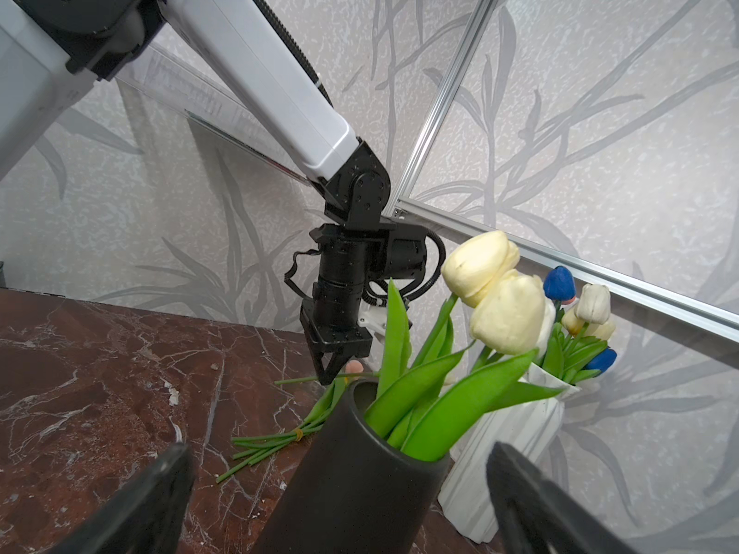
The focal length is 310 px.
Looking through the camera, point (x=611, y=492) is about 49.1 cm away.
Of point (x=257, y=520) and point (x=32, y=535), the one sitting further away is point (x=257, y=520).
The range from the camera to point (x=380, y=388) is 19.2 cm.
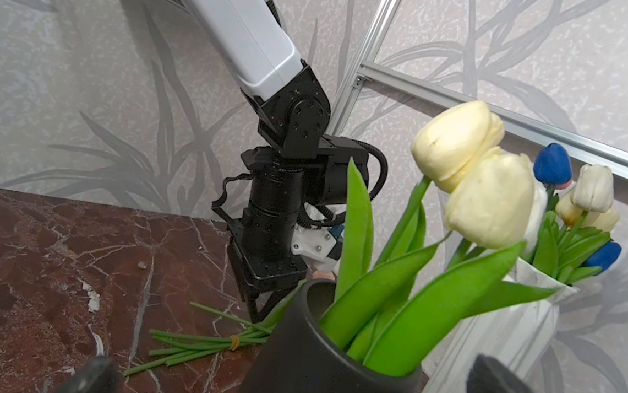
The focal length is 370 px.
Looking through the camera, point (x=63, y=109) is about 57.4 cm away.
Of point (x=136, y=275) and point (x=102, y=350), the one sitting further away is point (x=136, y=275).
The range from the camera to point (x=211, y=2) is 27.0 cm.
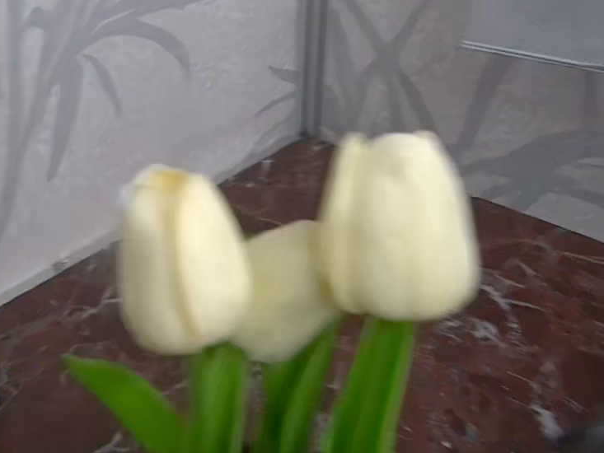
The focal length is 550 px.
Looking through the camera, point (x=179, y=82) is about 72.6 cm away.
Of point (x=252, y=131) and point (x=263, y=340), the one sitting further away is point (x=252, y=131).
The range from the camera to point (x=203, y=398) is 16.8 cm.
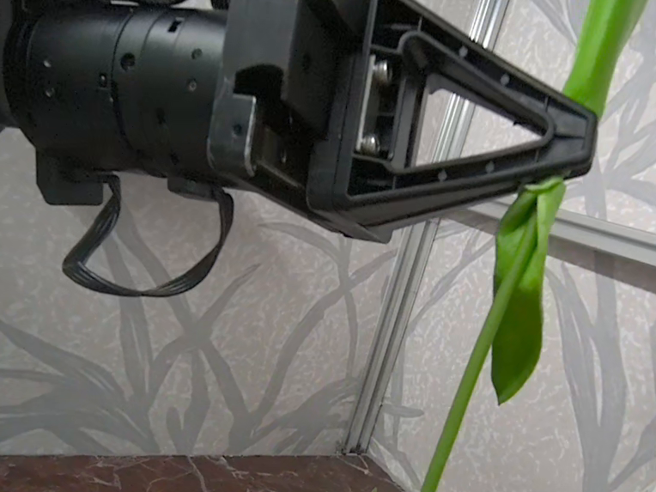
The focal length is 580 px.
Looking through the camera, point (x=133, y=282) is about 72.0 cm away.
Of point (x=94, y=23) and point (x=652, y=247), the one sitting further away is point (x=652, y=247).
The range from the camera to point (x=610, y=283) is 63.0 cm.
